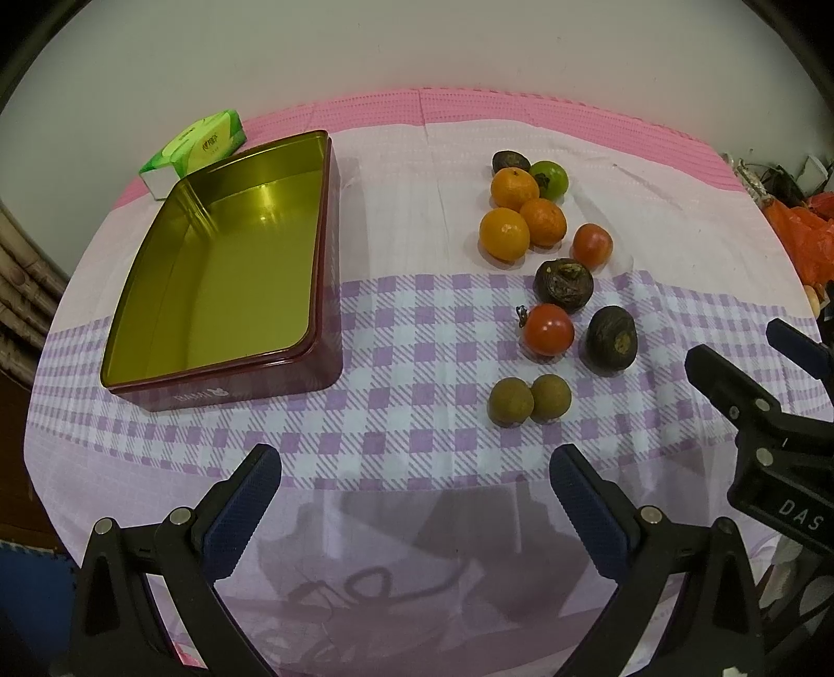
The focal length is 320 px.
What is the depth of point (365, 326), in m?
0.20
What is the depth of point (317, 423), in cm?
17.6
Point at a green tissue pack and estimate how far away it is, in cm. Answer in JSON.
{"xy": [200, 146], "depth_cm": 27.5}
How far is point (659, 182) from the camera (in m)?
0.28
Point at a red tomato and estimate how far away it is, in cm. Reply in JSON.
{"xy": [547, 329], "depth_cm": 17.0}
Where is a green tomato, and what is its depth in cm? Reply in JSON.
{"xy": [549, 179], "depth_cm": 23.0}
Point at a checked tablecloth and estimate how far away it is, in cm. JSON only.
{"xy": [417, 334], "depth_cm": 19.8}
